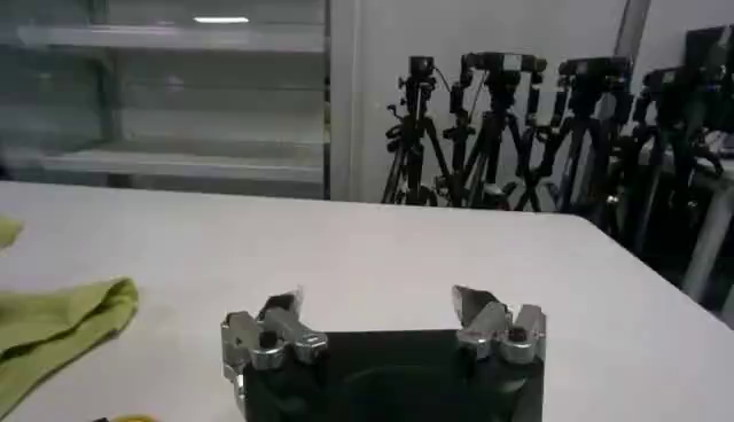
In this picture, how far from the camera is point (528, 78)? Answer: 1.46 metres
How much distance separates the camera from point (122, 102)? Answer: 1.45 metres
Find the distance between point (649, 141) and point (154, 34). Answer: 1.55 metres
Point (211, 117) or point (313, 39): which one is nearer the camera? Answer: Point (313, 39)
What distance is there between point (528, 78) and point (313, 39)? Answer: 0.88 metres
